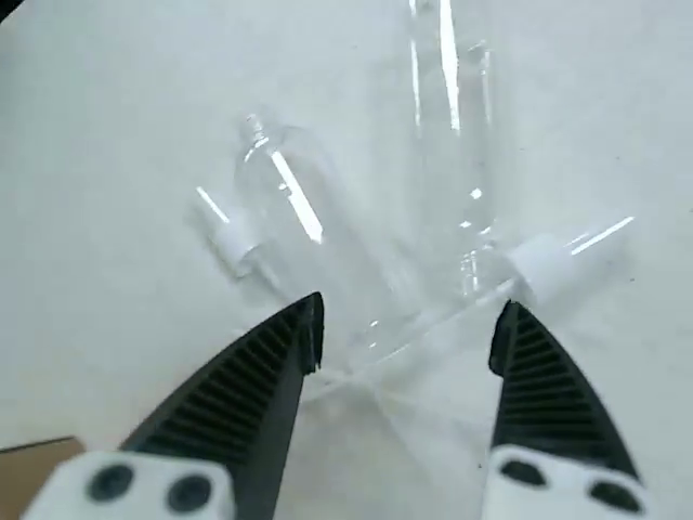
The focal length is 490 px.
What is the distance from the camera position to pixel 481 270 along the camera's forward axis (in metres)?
0.200

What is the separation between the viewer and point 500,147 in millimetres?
208

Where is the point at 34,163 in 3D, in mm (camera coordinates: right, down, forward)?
(-197, -60, 299)

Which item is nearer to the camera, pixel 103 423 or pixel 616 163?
pixel 616 163

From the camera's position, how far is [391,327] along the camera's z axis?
206 millimetres

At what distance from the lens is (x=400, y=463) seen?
0.194 metres

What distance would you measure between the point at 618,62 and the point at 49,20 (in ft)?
1.134

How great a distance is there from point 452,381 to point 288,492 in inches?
3.29

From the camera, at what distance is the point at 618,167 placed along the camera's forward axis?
0.628 feet

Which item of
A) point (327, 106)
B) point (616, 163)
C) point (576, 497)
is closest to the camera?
point (576, 497)

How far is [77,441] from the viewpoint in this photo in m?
0.241

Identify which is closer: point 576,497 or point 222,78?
point 576,497

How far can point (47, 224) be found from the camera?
0.283m

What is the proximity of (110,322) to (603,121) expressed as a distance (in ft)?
0.817

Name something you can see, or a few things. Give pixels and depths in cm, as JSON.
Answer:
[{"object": "white counter", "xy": [97, 161], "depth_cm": 28.2}]

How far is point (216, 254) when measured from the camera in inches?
9.53

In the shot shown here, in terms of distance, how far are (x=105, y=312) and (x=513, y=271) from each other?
0.204m

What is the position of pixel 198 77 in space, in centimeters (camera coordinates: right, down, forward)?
(-8.7, -10.1, 27.1)
